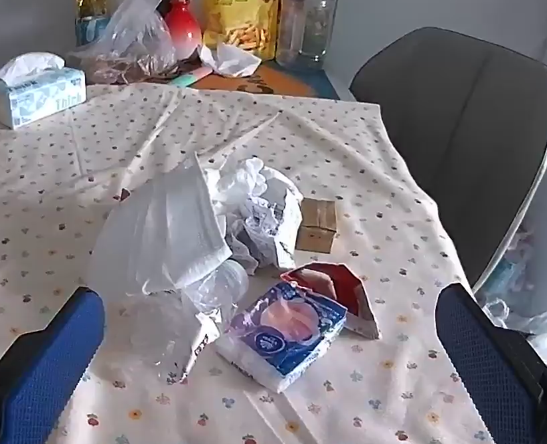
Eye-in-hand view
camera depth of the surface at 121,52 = 68.9 centimetres
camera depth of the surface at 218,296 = 26.0 centimetres
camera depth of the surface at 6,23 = 96.9 centimetres
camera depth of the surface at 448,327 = 10.1 centimetres
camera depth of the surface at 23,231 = 32.4 centimetres
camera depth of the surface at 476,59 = 74.1 centimetres
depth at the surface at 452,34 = 78.0 centimetres
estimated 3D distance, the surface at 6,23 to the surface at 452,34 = 126.5 centimetres
